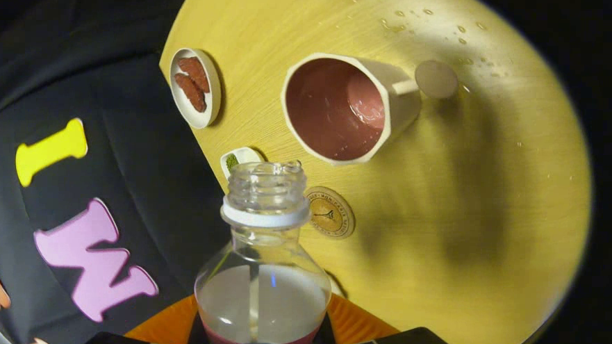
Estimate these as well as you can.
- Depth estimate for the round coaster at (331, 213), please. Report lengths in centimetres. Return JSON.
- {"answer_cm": 33.1}
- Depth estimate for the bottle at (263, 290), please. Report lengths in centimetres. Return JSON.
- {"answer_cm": 7.3}
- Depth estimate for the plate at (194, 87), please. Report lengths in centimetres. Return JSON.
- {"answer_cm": 39.8}
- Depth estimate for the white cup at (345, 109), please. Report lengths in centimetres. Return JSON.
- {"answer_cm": 22.1}
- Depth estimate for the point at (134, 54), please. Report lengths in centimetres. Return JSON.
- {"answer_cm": 61.3}
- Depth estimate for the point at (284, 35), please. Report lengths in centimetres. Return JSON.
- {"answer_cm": 23.5}
